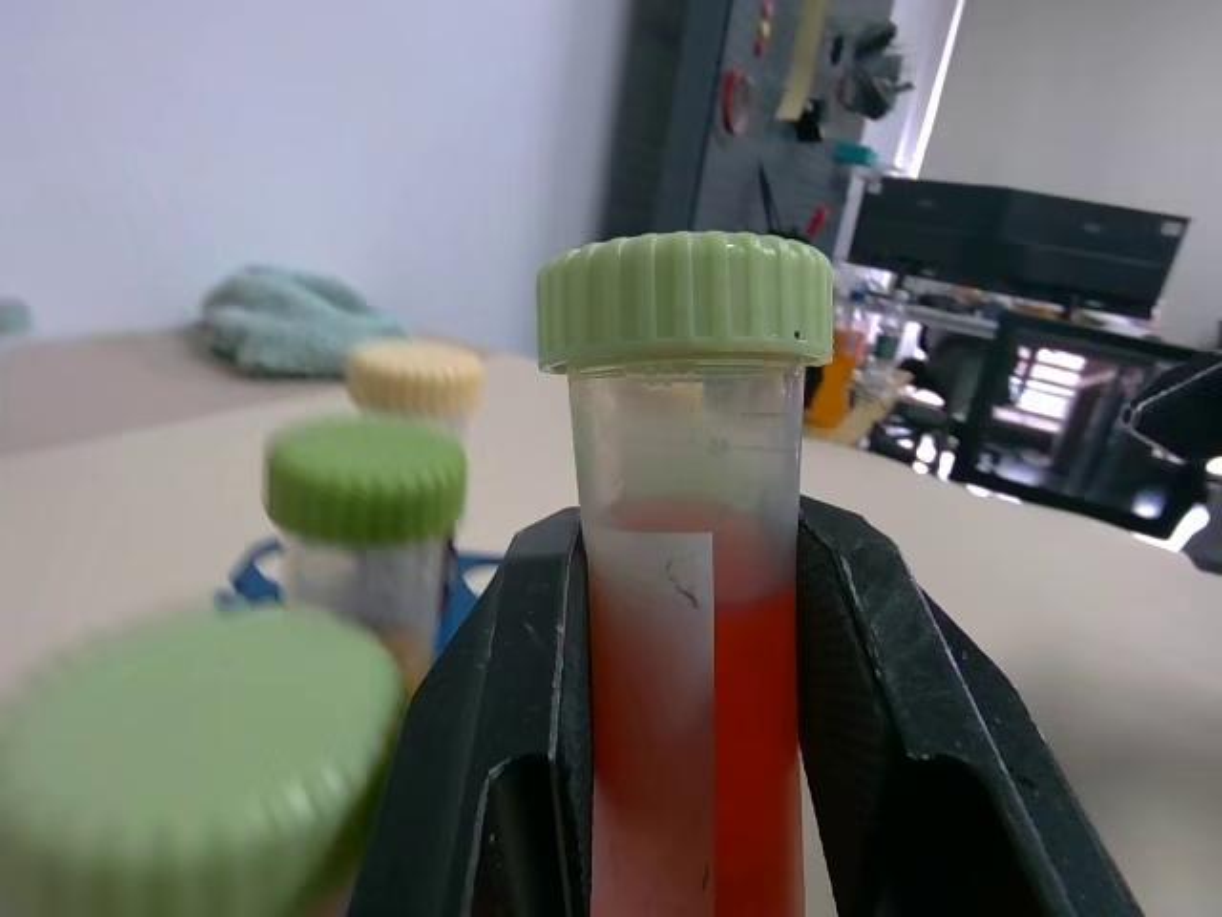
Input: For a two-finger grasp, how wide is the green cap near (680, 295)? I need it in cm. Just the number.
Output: 1.2
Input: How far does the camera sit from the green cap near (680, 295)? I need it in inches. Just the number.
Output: 2.8
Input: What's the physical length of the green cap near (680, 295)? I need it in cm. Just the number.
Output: 3.2
